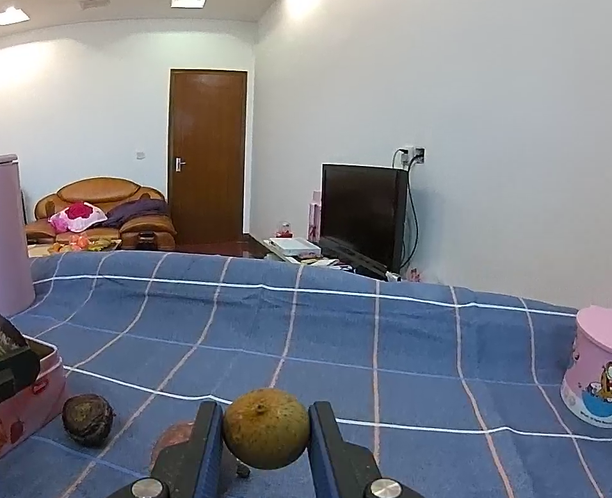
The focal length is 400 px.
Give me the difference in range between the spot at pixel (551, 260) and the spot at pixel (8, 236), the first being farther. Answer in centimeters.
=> 66.6 centimeters
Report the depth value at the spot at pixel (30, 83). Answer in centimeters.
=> 333.2 centimeters
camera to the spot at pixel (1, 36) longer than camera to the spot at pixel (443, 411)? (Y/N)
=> Y
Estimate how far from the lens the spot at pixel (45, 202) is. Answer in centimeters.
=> 328.6 centimeters
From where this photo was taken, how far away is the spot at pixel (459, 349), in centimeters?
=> 37.7 centimeters
